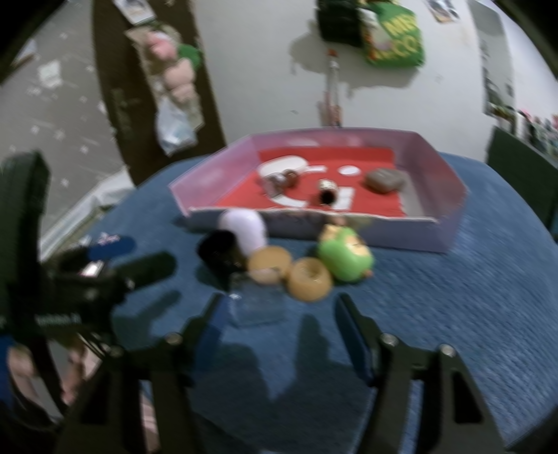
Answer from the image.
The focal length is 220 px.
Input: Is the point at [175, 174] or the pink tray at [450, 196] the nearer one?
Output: the pink tray at [450, 196]
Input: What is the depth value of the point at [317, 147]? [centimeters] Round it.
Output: 35 centimeters
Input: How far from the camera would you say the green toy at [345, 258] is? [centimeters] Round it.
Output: 15 centimeters
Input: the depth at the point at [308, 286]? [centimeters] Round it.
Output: 16 centimeters
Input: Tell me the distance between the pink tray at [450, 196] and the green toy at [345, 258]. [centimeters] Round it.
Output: 13 centimeters
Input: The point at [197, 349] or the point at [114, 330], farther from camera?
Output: the point at [114, 330]
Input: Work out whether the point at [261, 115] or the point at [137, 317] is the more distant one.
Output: the point at [261, 115]
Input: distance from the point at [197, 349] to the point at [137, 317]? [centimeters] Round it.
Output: 16 centimeters
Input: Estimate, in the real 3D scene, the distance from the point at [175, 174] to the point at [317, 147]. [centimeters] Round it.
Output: 41 centimeters
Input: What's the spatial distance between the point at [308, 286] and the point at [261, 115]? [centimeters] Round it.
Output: 134 centimeters
